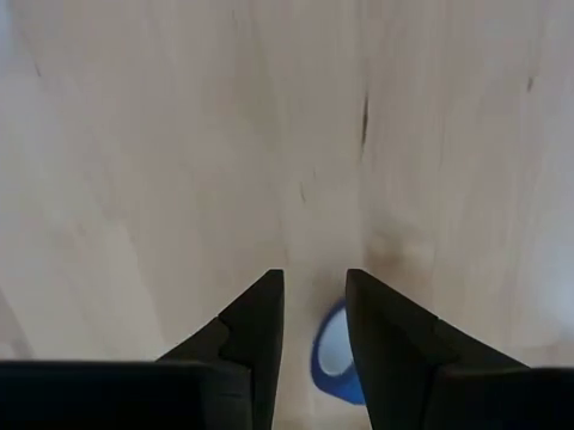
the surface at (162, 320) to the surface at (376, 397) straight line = 0.209 metres.
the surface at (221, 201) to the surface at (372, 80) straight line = 0.107 metres.
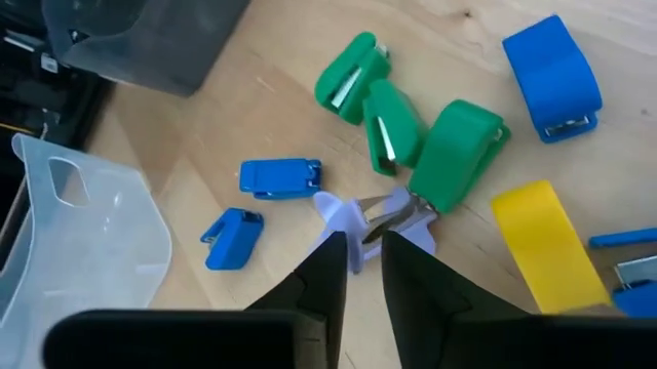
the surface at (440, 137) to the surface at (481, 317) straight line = 0.072 metres.
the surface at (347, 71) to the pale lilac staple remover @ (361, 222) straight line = 0.076 metres.
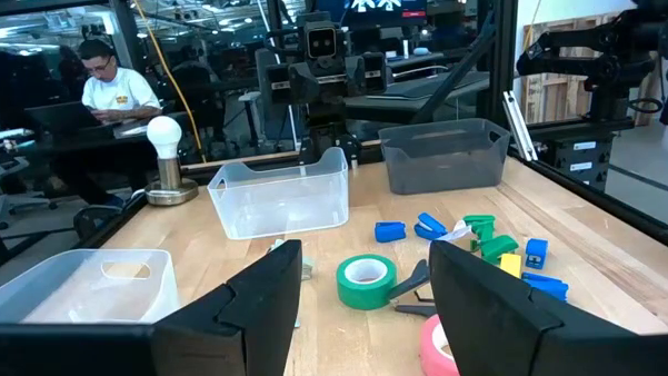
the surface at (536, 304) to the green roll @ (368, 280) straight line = 0.313 metres.
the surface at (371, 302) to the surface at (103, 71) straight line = 2.454 metres.
